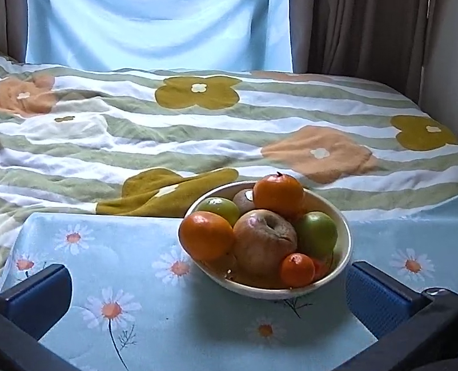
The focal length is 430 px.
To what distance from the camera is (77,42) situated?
1.666m

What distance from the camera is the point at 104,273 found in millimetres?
470

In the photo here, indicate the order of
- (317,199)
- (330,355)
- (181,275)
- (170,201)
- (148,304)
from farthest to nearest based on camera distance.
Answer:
(170,201) > (317,199) > (181,275) > (148,304) > (330,355)

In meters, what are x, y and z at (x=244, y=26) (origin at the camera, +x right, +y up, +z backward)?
(0.068, 0.665, -1.703)

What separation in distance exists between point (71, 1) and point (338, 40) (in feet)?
3.643

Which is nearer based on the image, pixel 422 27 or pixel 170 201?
pixel 170 201

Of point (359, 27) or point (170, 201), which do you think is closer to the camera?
point (170, 201)

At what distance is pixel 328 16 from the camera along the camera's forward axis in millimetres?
1559

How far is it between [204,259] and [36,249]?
21.9 cm

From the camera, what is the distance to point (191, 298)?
44.9 centimetres

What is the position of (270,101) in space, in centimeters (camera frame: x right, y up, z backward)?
(12.9, 26.0, -129.4)

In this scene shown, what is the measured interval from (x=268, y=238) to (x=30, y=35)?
1.658m

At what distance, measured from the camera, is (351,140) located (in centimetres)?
111.9

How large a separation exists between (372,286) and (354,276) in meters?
0.013

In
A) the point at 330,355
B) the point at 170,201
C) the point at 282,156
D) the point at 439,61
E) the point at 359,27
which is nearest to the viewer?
the point at 330,355

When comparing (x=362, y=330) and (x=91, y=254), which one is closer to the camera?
(x=362, y=330)

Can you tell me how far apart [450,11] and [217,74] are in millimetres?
907

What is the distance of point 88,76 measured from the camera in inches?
53.64

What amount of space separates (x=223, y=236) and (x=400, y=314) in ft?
1.119

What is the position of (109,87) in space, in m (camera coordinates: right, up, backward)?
(-0.386, 0.317, -1.307)

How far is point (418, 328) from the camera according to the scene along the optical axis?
0.082 meters

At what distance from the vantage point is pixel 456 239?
0.540 meters

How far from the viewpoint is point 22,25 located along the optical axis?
1.547m
